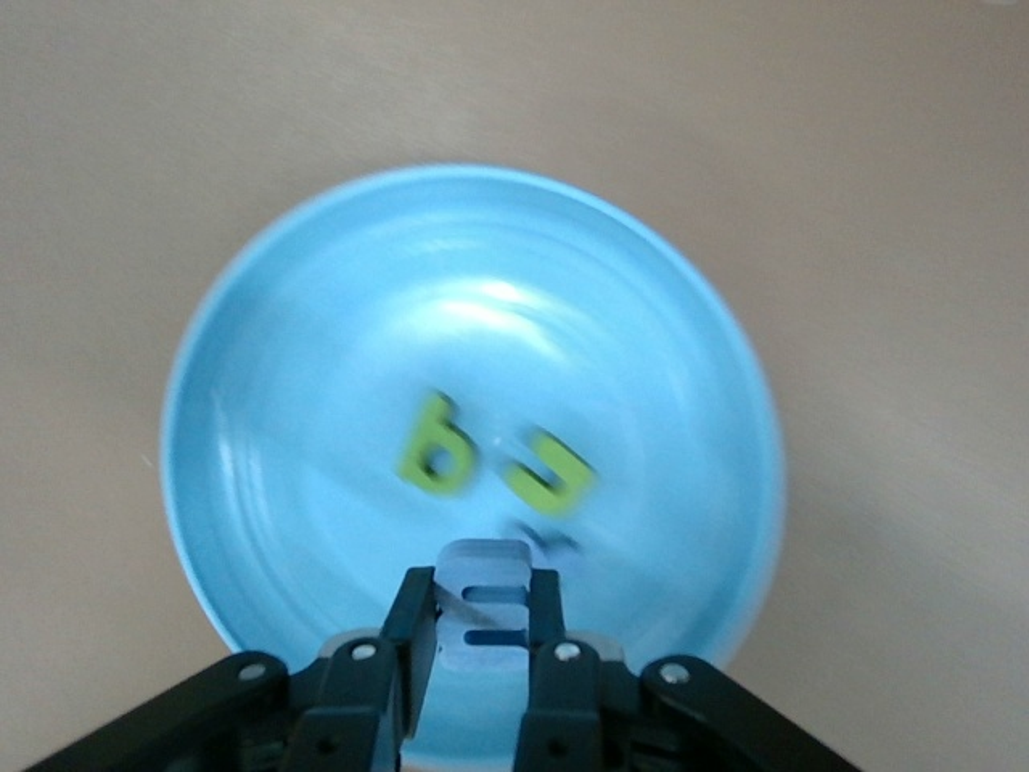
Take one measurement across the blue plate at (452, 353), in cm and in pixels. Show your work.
Real size ≈ 19.4 cm
Edge pixels: (164, 418), (773, 415)
Size in pixels = √((773 − 164)² + (418 − 415)²) = 609 px
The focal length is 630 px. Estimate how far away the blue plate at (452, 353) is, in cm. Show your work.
Distance from the camera = focal length × real size / size in pixels = 630 × 19.4 / 609 = 20.1 cm
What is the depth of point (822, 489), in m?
0.216
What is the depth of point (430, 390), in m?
0.215
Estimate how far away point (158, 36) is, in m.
0.210
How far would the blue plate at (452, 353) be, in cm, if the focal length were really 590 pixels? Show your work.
Distance from the camera = focal length × real size / size in pixels = 590 × 19.4 / 609 = 18.8 cm
